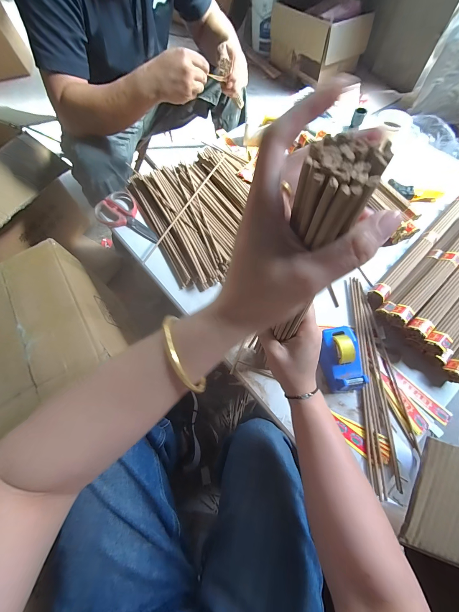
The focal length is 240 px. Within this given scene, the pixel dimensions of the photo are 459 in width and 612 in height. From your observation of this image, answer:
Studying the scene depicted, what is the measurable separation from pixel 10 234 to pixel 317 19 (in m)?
1.83

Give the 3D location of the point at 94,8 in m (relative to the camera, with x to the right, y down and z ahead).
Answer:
(-0.304, -0.670, 0.538)

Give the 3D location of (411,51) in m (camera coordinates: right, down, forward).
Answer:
(1.010, -1.411, 1.326)

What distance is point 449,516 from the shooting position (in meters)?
0.32

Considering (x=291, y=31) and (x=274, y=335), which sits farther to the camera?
(x=291, y=31)

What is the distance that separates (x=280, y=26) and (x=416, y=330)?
2016 mm

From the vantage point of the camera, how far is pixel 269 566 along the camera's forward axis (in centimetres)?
30.2

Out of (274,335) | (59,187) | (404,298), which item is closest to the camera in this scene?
(274,335)

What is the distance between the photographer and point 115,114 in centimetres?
54.9

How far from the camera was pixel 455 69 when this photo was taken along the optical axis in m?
1.17

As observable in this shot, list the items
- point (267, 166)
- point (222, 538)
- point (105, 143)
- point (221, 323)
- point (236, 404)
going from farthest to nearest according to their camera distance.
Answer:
1. point (236, 404)
2. point (105, 143)
3. point (222, 538)
4. point (221, 323)
5. point (267, 166)

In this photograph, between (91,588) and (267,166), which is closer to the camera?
(267,166)

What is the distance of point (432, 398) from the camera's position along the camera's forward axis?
0.39m

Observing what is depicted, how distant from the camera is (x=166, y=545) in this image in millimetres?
358

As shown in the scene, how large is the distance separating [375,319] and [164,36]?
0.94 metres

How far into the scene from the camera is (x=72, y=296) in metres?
0.54

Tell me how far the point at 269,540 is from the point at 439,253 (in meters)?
0.57

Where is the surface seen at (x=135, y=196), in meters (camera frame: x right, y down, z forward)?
(-0.234, -0.273, 0.595)

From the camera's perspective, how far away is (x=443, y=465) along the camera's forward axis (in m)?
0.32

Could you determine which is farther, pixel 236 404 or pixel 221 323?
pixel 236 404

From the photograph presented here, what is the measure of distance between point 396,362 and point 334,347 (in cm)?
13.4

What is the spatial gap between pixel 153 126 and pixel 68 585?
1179mm

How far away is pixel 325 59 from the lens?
1348 mm
